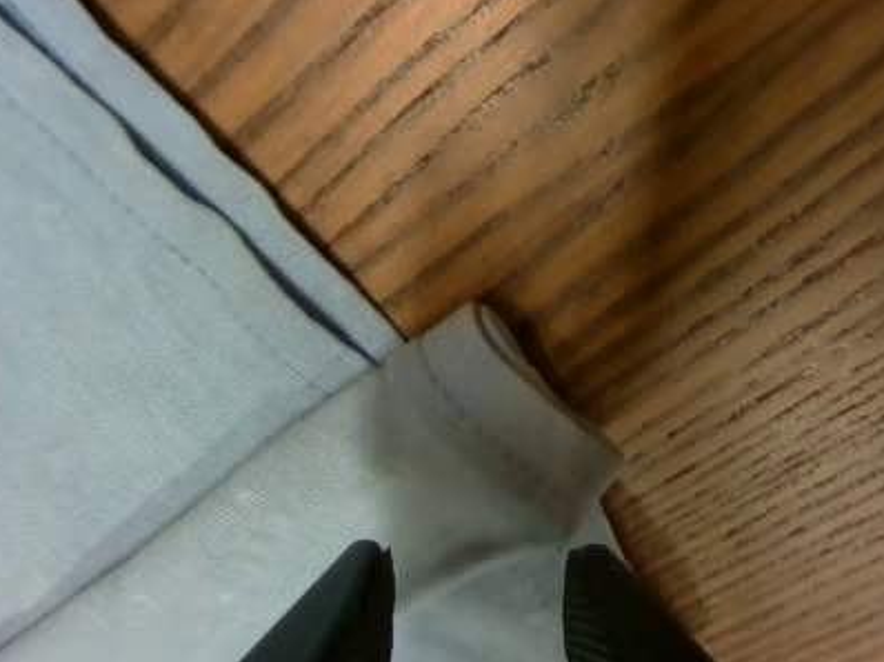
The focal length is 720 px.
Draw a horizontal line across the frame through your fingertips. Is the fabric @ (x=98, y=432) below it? no
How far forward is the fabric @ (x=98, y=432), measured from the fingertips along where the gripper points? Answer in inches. approximately 1.4 inches
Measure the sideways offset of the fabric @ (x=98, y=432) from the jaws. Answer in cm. left 6.6 centimetres
